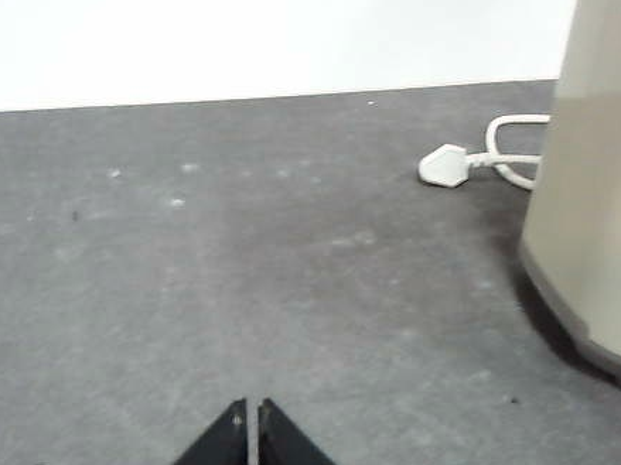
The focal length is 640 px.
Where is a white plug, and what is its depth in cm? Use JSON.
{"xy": [442, 168], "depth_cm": 52.3}
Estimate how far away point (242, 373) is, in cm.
32.6
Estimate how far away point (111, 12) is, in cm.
66.2
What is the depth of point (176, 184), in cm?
52.7
